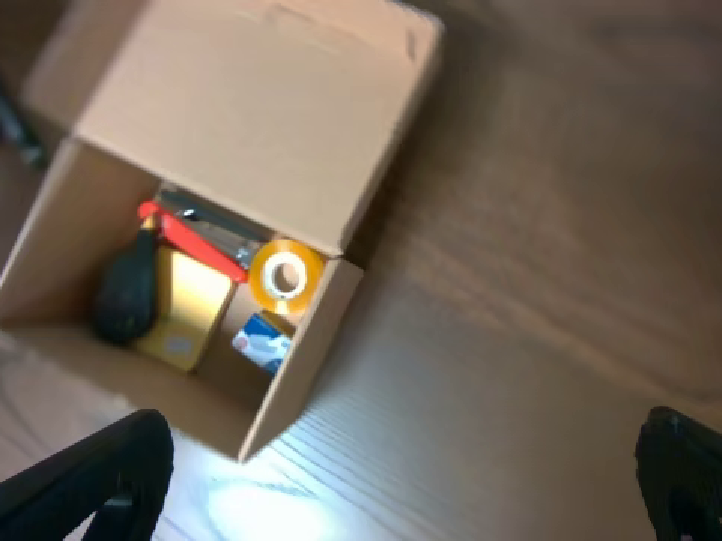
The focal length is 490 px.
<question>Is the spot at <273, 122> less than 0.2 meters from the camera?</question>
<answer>no</answer>
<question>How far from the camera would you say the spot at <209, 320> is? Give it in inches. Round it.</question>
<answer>Its depth is about 15 inches.</answer>
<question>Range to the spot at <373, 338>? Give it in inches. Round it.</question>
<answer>Looks like 15 inches.</answer>
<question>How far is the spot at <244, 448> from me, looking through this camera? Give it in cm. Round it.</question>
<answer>The depth is 29 centimeters.</answer>
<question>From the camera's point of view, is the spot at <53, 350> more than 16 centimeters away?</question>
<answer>yes</answer>
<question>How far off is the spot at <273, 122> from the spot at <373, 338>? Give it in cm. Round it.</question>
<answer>Around 18 centimeters.</answer>
